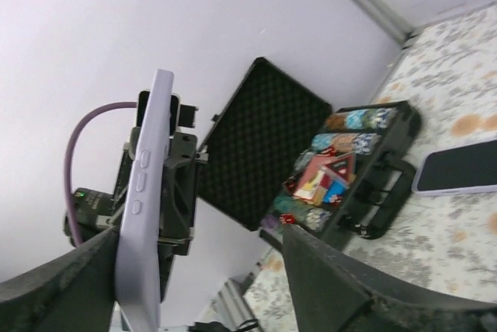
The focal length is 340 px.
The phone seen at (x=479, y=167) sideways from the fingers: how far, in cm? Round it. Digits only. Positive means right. 35
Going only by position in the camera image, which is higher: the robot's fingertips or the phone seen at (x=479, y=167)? The phone seen at (x=479, y=167)
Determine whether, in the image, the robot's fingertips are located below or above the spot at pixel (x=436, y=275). Above
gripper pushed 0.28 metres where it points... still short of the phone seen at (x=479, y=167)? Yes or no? No
